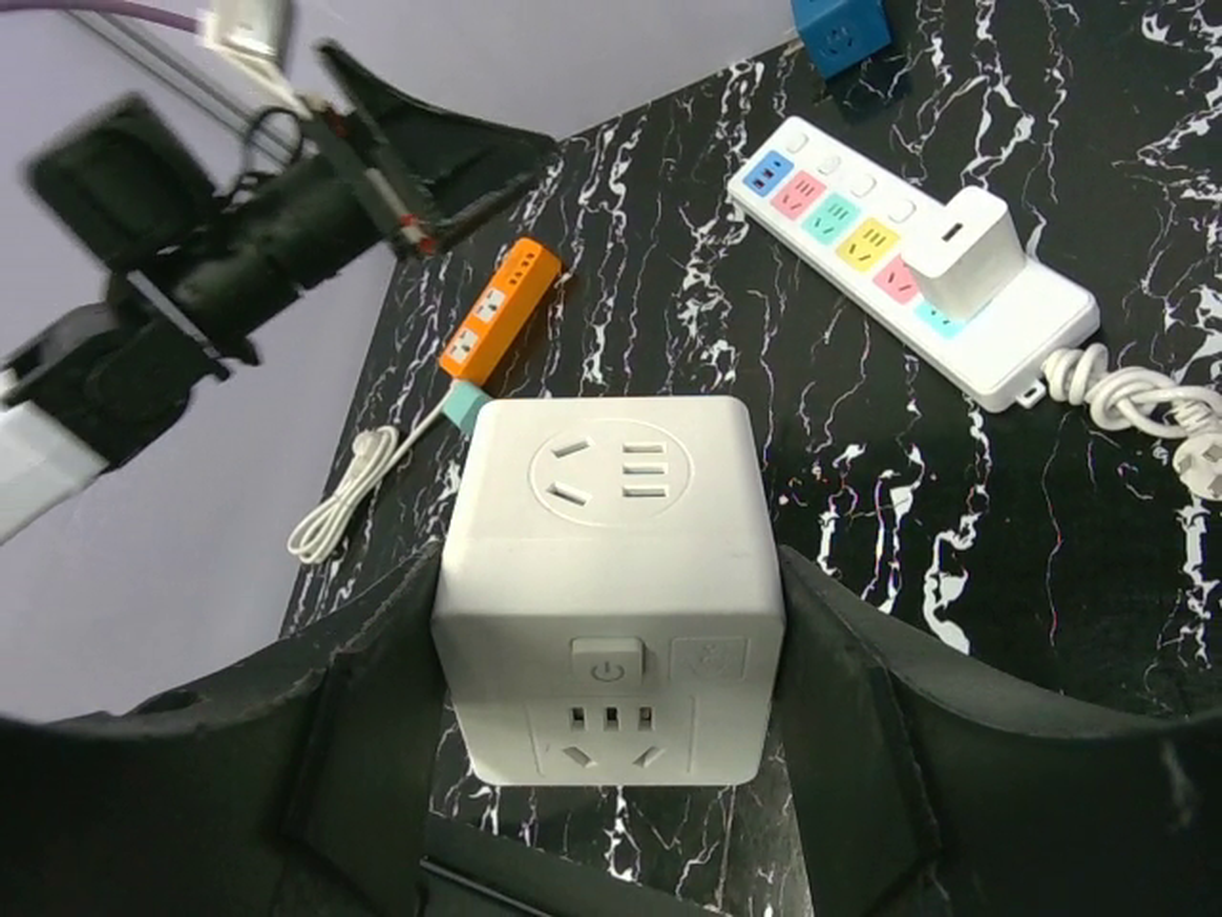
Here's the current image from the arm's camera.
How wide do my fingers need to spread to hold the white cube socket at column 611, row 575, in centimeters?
It measures about 5.6 cm.

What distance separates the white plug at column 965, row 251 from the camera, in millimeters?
About 400 mm.

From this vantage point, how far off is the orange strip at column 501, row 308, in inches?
Somewhere near 29.3 in.

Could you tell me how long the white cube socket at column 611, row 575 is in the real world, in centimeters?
I'd say 7.9 cm.

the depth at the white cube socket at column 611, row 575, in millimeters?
Roughly 123 mm from the viewpoint.

